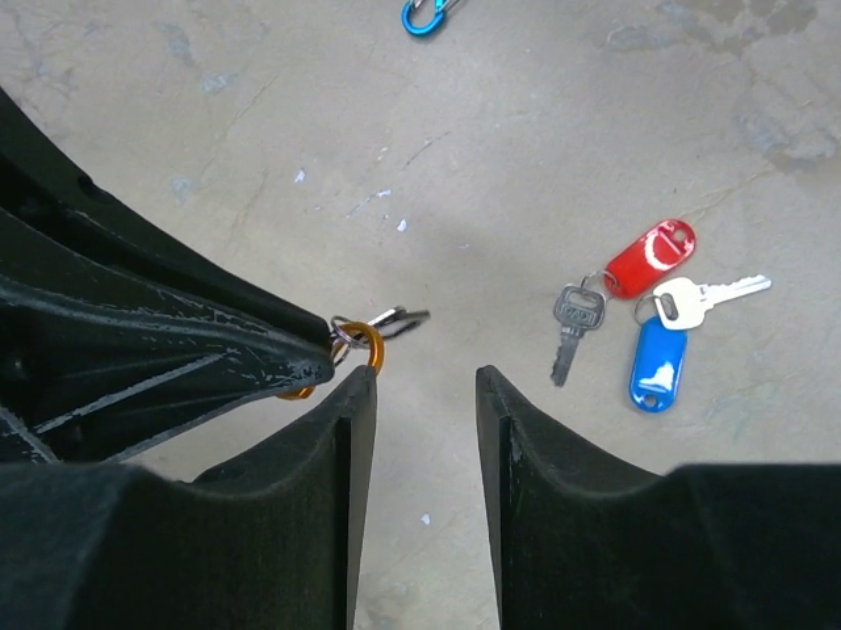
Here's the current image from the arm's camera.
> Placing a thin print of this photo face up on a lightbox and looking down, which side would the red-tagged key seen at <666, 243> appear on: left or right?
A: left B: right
B
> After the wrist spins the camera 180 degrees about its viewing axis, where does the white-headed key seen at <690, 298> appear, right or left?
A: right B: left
B
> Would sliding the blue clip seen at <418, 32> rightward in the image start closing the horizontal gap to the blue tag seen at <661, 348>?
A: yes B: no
A
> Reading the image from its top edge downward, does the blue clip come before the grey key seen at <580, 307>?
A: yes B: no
A
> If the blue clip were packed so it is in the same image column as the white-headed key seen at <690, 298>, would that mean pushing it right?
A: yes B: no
A
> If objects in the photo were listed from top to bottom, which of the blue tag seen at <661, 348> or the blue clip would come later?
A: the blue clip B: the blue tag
B
